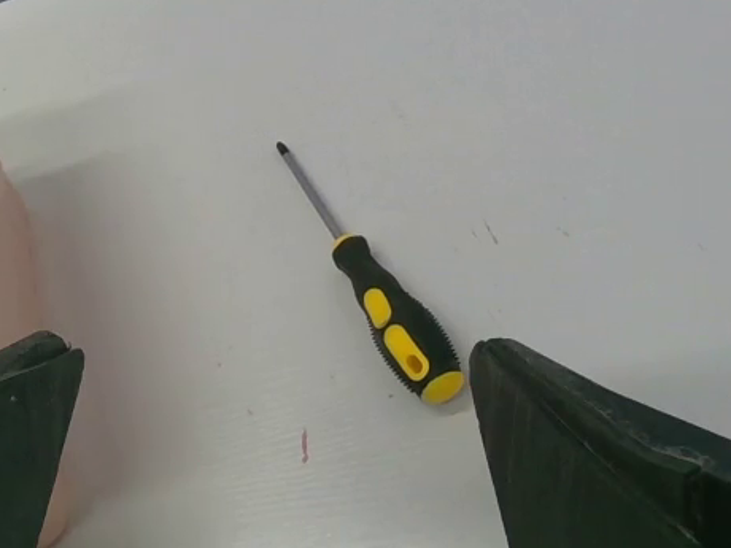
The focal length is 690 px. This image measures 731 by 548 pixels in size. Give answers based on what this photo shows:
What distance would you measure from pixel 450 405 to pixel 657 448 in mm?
234

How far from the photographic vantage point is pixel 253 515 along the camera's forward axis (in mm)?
307

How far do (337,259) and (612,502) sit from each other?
0.273m

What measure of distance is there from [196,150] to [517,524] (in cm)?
36.3

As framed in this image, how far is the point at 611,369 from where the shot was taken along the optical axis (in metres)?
0.317

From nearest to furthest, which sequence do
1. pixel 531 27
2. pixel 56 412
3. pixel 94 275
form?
pixel 56 412 < pixel 94 275 < pixel 531 27

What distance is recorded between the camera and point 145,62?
0.496 metres

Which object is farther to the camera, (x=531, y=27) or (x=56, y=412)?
(x=531, y=27)

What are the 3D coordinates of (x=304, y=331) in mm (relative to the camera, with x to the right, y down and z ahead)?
(-32, 29, 353)

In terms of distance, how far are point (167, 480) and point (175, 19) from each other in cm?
35.9

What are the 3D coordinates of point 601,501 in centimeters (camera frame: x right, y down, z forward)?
(3.1, 3.0, 9.5)

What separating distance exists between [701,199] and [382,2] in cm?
25.1

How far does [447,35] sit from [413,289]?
0.191 metres

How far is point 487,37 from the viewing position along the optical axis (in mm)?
444

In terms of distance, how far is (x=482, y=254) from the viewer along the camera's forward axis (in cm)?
35.9

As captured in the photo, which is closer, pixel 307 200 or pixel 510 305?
pixel 510 305

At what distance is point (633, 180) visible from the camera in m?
0.368

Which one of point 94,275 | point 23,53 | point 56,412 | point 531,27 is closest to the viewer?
point 56,412

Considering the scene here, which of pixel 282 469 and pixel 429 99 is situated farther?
pixel 429 99

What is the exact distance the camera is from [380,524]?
0.296 meters

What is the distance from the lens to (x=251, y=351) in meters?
0.352

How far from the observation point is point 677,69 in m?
0.402

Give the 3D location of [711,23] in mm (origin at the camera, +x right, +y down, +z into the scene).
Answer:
(197, -144, 416)
